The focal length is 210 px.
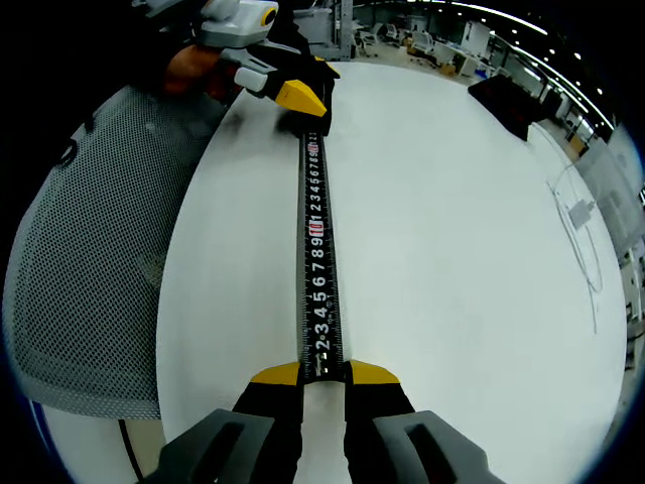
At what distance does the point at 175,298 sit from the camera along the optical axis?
0.467 ft

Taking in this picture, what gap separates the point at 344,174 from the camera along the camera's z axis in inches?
7.48

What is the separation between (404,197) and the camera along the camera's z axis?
179mm

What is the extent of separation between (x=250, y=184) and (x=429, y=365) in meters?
0.216

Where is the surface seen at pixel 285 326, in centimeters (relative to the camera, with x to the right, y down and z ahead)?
(-2.6, 4.6, 13.7)

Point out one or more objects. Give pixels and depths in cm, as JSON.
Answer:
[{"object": "blade", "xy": [317, 252], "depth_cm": 13.5}]

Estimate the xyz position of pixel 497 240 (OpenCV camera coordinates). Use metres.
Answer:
(0.173, -0.017, 0.162)

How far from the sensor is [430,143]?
217 mm

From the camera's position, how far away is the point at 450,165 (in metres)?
0.201

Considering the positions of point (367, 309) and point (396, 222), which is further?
point (396, 222)

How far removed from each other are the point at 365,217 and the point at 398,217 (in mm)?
29

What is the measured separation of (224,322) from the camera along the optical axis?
0.448 feet

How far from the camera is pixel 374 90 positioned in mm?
282

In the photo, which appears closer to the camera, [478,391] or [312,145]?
[478,391]

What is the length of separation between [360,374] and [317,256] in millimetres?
75

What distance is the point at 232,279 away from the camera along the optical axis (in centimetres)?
15.0

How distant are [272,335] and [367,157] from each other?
18.7cm
